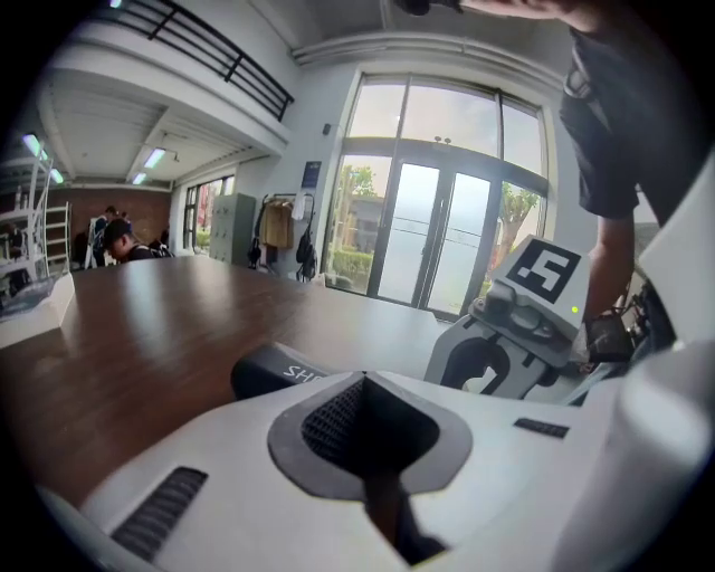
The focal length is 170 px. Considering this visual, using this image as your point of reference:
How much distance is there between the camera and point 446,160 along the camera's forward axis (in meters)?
2.060

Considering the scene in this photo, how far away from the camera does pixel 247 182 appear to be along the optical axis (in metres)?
2.732

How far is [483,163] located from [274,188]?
351.2 centimetres

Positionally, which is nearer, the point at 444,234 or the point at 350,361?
the point at 350,361

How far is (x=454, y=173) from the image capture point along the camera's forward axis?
207.9 centimetres

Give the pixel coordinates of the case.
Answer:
(270, 370)

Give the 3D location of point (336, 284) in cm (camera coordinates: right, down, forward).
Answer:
(-45.0, -7.0, 305.9)

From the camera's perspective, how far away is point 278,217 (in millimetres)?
2401

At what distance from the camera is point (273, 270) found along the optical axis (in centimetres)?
272.9

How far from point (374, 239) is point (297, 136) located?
2331 mm

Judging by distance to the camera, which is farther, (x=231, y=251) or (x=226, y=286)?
(x=231, y=251)

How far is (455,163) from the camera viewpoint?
203.6 cm

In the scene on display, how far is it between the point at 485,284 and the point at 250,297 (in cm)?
291.1

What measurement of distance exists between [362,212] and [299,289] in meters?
2.505

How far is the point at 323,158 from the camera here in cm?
226.4

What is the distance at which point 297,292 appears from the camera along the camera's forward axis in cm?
47.1

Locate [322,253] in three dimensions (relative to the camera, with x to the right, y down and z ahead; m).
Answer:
(-0.683, -0.614, 2.871)

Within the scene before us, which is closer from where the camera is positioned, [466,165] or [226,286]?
[226,286]
